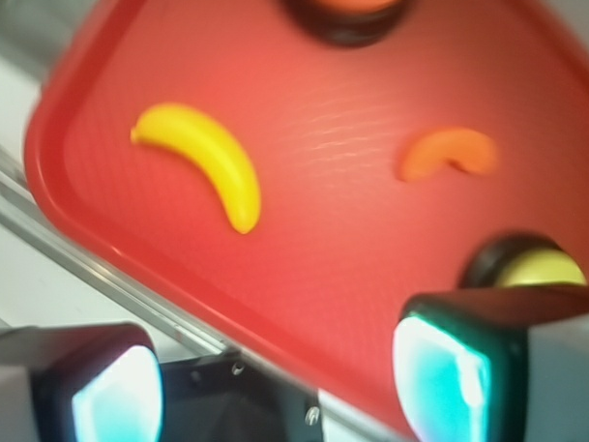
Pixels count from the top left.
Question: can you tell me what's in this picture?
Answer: a red tray holding a toy banana, a curved orange piece and a couple of blurry round black items with coloured tops, with gripper fingers glowing blue-green at the bottom.

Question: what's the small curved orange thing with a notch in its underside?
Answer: an orange, curved toy-like piece

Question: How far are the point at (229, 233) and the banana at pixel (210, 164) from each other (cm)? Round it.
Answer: My estimate is 4 centimetres.

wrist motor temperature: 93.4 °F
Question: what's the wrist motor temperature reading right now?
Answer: the wrist motor is at 93.4 °F.

